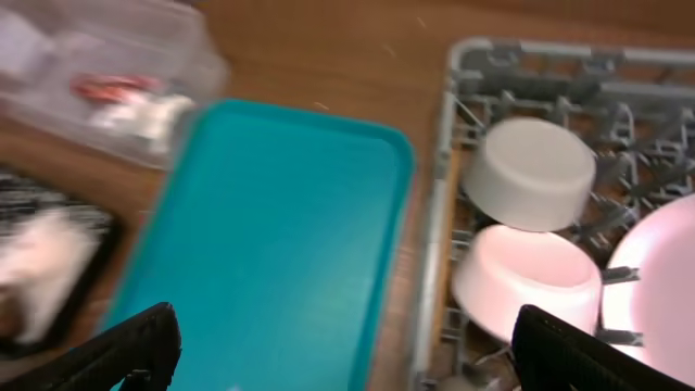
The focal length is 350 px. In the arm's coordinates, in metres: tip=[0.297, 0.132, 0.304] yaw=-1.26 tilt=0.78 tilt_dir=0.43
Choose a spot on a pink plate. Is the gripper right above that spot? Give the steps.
Pink plate: at (649, 303)
Where the gripper would land: (377, 322)
Gap right in the image ≈ 0.242 m
Gap up in the image ≈ 0.018 m
Image right, in the arm's axes = (cos(yaw), sin(yaw)) = (cos(-1.26), sin(-1.26)) = (0.306, -0.952)
Image up, in the arm's axes = (-sin(yaw), cos(yaw)) = (0.952, 0.306)
Move = gap right · image right + gap up · image up = 0.242 · (0.306, -0.952) + 0.018 · (0.952, 0.306) = (0.091, -0.225) m
Goal = tip + move = (0.297, 0.132) + (0.091, -0.225) = (0.388, -0.093) m
Length of the move = √(0.091² + (-0.225)²) = 0.243 m
Lined up (within 0.02 m)? 0.243 ≥ 0.02, so no
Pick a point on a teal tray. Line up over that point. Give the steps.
Teal tray: at (264, 254)
Where the gripper would land: (377, 322)
Gap right in the image ≈ -0.133 m
Gap up in the image ≈ 0.074 m
Image right, in the arm's axes = (cos(yaw), sin(yaw)) = (cos(-1.26), sin(-1.26)) = (0.306, -0.952)
Image up, in the arm's axes = (-sin(yaw), cos(yaw)) = (0.952, 0.306)
Move = gap right · image right + gap up · image up = -0.133 · (0.306, -0.952) + 0.074 · (0.952, 0.306) = (0.030, 0.149) m
Goal = tip + move = (0.297, 0.132) + (0.030, 0.149) = (0.327, 0.281) m
Length of the move = √(0.030² + 0.149²) = 0.152 m
Already lined up (within 0.02 m)? 0.152 ≥ 0.02, so no
